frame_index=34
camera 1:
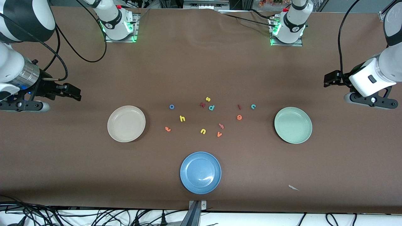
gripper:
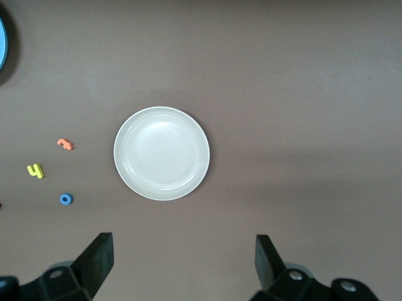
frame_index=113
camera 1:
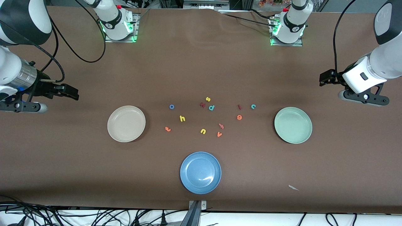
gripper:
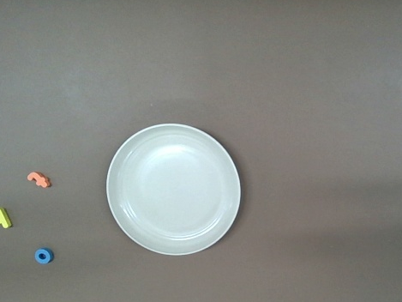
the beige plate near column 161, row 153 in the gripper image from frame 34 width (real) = 20.0 cm.
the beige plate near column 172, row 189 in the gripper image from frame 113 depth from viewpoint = 51.3 cm.
